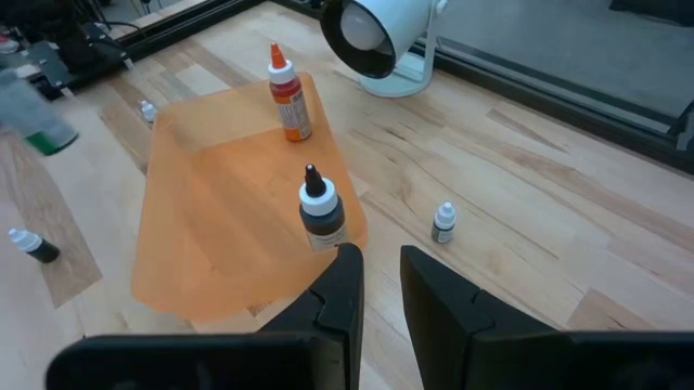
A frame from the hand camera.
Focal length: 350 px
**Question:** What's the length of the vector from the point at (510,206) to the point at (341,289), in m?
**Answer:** Approximately 0.327 m.

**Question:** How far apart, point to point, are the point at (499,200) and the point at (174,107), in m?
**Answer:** Approximately 0.379 m.

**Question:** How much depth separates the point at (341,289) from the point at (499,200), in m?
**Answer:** Approximately 0.287 m.

